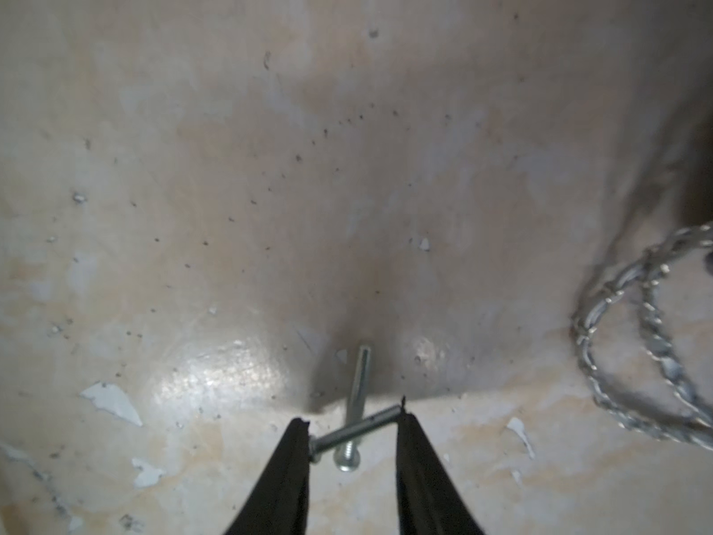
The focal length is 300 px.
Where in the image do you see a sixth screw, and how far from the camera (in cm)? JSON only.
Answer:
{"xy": [360, 371], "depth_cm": 10.2}

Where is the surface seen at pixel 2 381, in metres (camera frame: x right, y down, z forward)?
(-0.114, 0.034, 0.089)

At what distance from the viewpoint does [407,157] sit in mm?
88

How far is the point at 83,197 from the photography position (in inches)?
3.12

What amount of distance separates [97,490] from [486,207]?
0.161 m

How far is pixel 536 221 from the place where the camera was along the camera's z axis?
0.318 feet

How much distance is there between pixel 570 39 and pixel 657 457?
0.481 feet

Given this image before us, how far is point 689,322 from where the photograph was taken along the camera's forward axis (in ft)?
0.367

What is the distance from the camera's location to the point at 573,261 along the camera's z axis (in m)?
0.102

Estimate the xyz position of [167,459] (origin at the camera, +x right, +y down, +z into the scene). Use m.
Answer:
(-0.067, 0.063, 0.102)

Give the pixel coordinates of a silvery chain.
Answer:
(598, 371)

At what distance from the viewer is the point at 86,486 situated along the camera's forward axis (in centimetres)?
10.1

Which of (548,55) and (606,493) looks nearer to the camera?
(548,55)

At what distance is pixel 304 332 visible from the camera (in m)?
0.097

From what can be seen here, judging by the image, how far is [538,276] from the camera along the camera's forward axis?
0.101 metres

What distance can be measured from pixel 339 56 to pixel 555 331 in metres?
0.106

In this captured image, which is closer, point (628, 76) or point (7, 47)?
point (7, 47)

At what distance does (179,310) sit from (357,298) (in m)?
0.056
